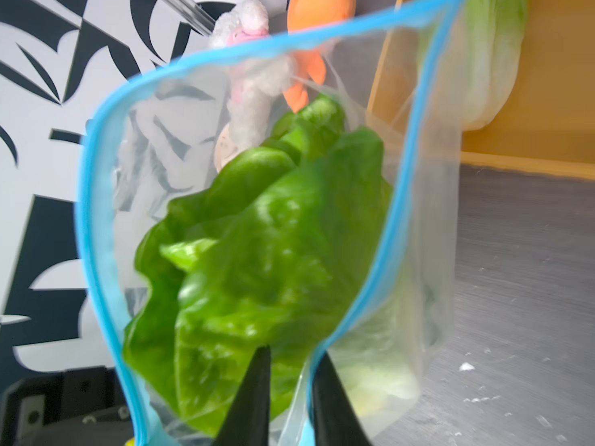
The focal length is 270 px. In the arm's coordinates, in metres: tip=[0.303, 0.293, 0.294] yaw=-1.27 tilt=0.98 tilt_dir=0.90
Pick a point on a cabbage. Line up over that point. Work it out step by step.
Cabbage: pixel (496, 4)
Spot straight below the gripper: (300, 360)
Error right in the image ≈ 0.083 m
Error up in the image ≈ 0.250 m
Image right, in the arm's axes = (cos(yaw), sin(yaw)) = (cos(-1.27), sin(-1.27)) = (0.296, -0.955)
Image up, in the arm's axes = (-sin(yaw), cos(yaw)) = (0.955, 0.296)
Move = error right · image right + error up · image up = 0.083 · (0.296, -0.955) + 0.250 · (0.955, 0.296) = (0.263, -0.005) m
New position = tip + move = (0.303, 0.293) + (0.263, -0.005) = (0.566, 0.288) m
Length of the move = √(0.263² + (-0.005)²) = 0.263 m
Lined up before the move (within 0.02 m)? 0.263 ≥ 0.02, so no
